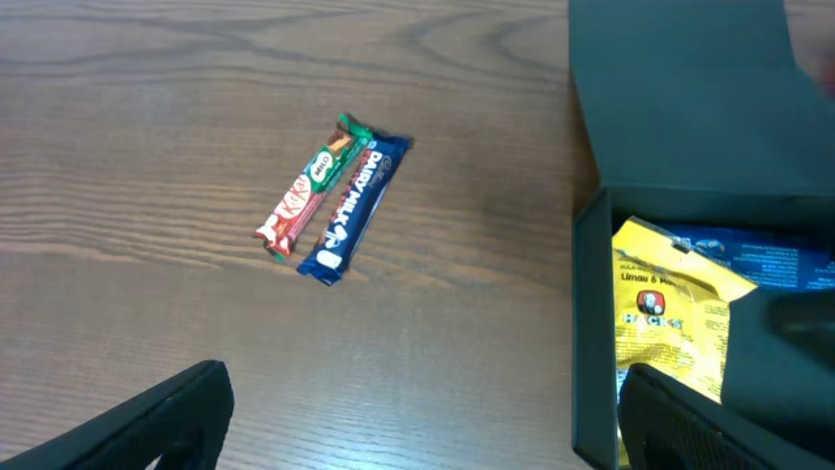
In which direction and by how much should the end effector translate sideways to align with the blue packet @ [780, 261]?
=> It comes to 10.1 inches to the right.
How far am I from the blue chocolate bar @ [329, 259], measured at the fingertips?
=> About 10.5 inches.
left shift needed to align gripper with the yellow packet @ [676, 289]?
=> no
What is the depth gap between the gripper fingertips and the blue packet @ [780, 261], along the approach direction only?
=> The blue packet @ [780, 261]: 7.5 inches.
